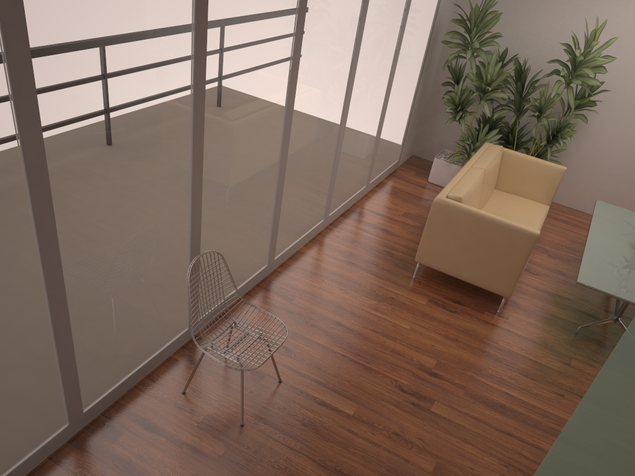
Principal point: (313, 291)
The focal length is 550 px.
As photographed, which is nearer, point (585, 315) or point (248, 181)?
point (248, 181)

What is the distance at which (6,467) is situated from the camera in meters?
2.69

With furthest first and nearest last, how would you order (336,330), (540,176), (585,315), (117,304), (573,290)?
1. (540,176)
2. (573,290)
3. (585,315)
4. (336,330)
5. (117,304)

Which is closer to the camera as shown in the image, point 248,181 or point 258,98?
point 258,98

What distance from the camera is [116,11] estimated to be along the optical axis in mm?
2205

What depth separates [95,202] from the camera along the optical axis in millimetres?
2520

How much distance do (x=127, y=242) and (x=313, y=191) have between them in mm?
2261

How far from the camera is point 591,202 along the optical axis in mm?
6603

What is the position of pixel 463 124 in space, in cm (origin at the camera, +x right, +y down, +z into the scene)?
(167, -186, 610)

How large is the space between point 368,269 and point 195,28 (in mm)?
2742

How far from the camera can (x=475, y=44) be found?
18.4 ft

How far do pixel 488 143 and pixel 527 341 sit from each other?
2.39 m

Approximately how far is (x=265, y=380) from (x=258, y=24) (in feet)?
7.14

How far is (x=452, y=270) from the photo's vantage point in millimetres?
4701

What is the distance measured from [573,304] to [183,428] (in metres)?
3.66

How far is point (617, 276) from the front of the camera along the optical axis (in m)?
4.35

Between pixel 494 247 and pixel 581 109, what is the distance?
8.55 feet

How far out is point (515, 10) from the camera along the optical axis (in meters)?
6.05

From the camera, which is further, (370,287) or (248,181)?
(370,287)

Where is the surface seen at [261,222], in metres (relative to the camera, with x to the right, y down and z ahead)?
(-0.39, -0.52, 4.11)

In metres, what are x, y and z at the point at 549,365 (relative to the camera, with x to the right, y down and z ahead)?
(1.82, 0.57, 4.22)

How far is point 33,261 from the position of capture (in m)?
2.33

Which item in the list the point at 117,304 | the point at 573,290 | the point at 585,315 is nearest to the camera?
the point at 117,304
